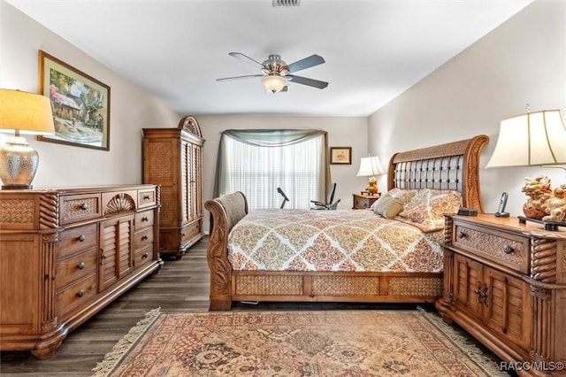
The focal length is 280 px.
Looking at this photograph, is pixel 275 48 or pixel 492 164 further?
pixel 275 48

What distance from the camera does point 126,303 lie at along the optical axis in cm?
258

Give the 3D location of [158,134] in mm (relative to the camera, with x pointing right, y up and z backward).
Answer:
(-1813, 794, -4078)

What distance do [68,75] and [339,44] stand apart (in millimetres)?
2633

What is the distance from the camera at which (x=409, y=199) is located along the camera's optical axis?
3.09 metres

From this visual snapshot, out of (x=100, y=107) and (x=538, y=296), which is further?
(x=100, y=107)

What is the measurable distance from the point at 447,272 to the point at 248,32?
2623mm

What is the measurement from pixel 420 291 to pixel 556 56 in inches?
78.8

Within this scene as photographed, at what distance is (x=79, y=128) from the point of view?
2.86 m

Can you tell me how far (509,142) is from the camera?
1.71 metres

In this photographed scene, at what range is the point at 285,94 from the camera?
14.0 ft

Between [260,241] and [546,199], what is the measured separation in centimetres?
196

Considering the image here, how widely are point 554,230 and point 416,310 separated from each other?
4.37 feet

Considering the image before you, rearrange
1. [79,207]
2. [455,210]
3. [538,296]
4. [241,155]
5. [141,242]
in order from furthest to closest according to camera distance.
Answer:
[241,155] > [141,242] > [455,210] > [79,207] > [538,296]

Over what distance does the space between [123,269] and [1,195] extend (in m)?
1.27

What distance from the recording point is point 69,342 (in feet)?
6.45

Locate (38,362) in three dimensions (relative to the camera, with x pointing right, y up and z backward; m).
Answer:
(-1.52, -1.08, -1.74)

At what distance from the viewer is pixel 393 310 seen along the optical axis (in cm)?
245

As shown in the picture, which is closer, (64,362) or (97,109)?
(64,362)

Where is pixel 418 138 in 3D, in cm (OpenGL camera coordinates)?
(182, 67, -375)

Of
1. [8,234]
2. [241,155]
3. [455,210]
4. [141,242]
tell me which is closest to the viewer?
[8,234]

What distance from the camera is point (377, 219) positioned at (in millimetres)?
2861

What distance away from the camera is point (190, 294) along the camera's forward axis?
279 centimetres
